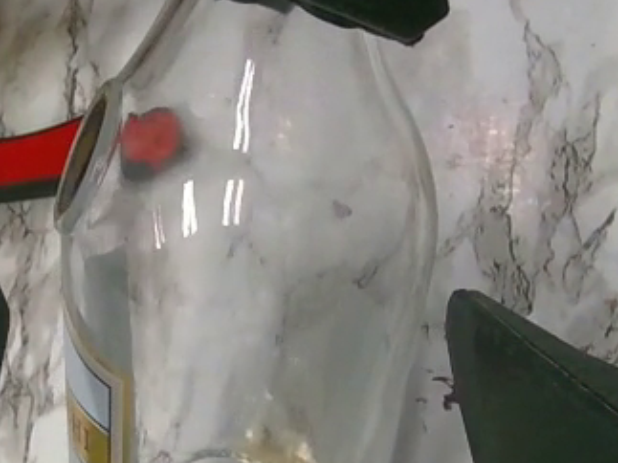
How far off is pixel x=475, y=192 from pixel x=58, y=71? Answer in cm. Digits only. 23.4
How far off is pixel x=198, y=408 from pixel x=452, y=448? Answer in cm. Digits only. 12.3
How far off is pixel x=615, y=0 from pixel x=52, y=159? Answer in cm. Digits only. 24.6
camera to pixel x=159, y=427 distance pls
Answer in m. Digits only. 0.160
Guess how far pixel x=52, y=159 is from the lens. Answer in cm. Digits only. 34.4
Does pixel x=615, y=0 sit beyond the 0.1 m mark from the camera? yes
